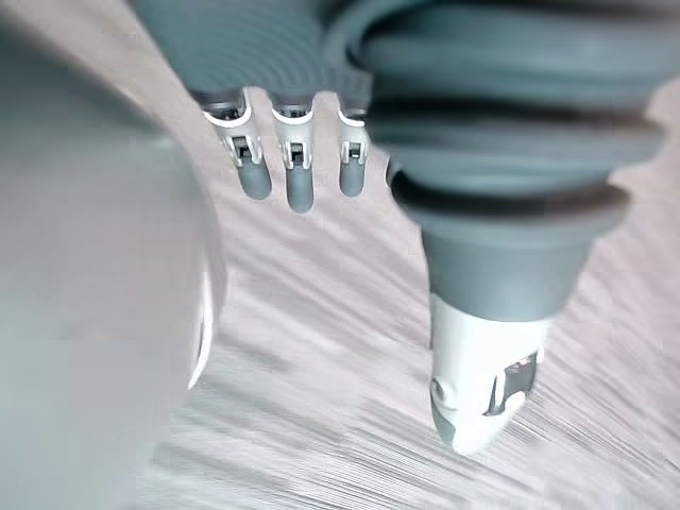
camera-to-surface at (215, 31) distance (cm) ... 5.6
est. distance the surface at (483, 364) to the surface at (200, 495) (cm) ... 59.5
closest to lens, the surface at (328, 256) or the surface at (57, 168) ... surface at (57, 168)
the surface at (200, 495) depth (cm) ... 49.6
nearer to lens (the surface at (358, 257) / the surface at (483, 364)) ... surface at (483, 364)
the surface at (215, 31) ↔ the surface at (28, 167) distance (cm) ... 16.0
depth to the surface at (28, 167) (cm) ... 15.1
